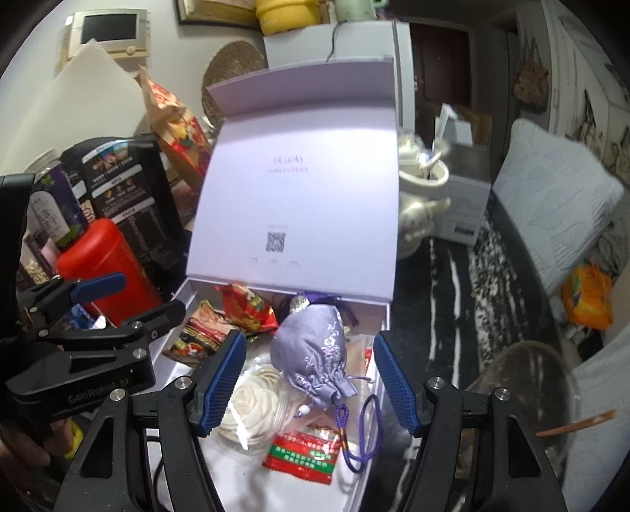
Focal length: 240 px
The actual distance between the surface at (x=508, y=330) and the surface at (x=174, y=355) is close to 36.4 cm.
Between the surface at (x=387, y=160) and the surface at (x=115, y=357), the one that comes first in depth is the surface at (x=115, y=357).
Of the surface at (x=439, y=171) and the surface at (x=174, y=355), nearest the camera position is the surface at (x=174, y=355).
